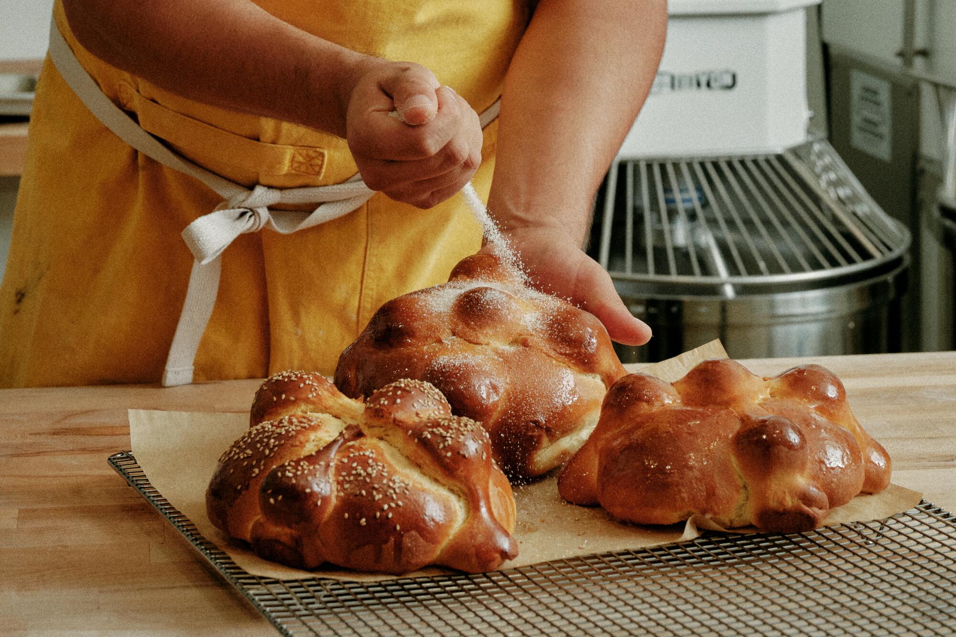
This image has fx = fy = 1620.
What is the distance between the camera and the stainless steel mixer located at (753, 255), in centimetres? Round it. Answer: Its depth is about 191 centimetres.
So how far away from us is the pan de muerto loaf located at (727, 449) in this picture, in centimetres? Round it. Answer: The depth is 109 centimetres.
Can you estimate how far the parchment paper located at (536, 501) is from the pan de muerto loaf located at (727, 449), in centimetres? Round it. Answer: Estimated: 14 centimetres.
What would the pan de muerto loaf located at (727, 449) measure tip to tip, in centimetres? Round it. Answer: 21 centimetres, roughly.
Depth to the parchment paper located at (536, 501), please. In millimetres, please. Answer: Looks like 1144 millimetres.
